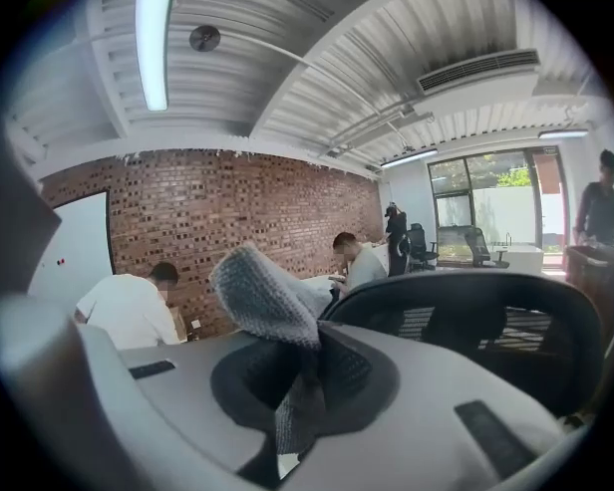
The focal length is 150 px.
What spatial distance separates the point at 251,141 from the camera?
1746 millimetres

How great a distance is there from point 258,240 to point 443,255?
383.4 centimetres

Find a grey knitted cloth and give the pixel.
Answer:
(263, 293)

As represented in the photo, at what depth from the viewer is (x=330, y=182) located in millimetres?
2634

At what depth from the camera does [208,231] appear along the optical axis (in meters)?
1.491

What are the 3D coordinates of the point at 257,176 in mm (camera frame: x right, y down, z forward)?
(-644, -898, 1816)

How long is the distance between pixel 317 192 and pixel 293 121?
115.7 centimetres

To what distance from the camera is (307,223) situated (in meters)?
2.290

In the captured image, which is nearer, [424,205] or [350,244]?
[350,244]

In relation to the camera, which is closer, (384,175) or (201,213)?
(201,213)

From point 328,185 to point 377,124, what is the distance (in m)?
1.274

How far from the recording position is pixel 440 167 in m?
2.487

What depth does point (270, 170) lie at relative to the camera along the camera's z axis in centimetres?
192.3

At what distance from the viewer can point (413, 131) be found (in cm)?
194.3

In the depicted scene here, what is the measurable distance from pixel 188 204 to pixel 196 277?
79.2cm

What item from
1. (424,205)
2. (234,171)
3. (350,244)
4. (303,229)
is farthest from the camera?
(424,205)

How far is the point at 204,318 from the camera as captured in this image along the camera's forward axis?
1422 mm

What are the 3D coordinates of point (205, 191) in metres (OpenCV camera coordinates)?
(-1.135, -0.606, 1.456)
